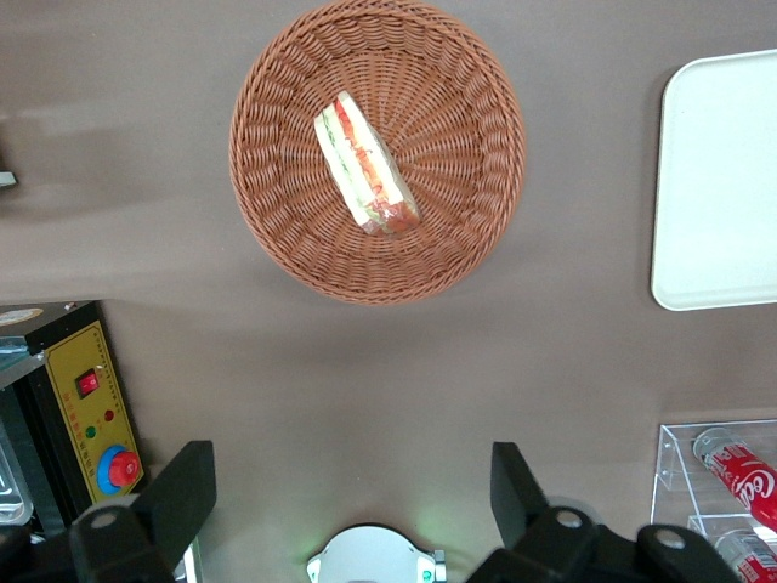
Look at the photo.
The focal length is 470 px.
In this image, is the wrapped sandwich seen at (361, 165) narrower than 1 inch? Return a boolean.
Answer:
false
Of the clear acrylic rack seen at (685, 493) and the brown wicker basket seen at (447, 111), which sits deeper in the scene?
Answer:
clear acrylic rack
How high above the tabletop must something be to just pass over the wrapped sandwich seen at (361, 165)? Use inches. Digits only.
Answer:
5.1
